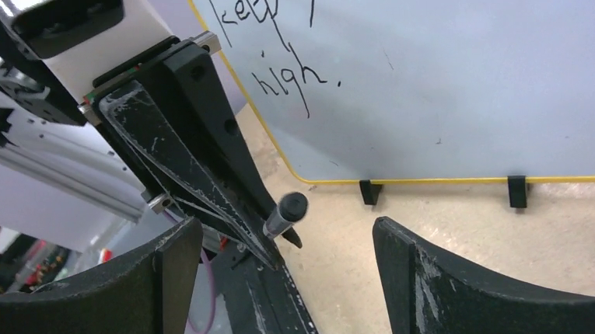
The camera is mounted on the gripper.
Q: Does the board at pixel (426, 88) appear somewhere other than left of the photo's centre?
A: yes
Q: To slide the board at pixel (426, 88) away from the centre of the photo, which side of it should I push, right or left?
A: left
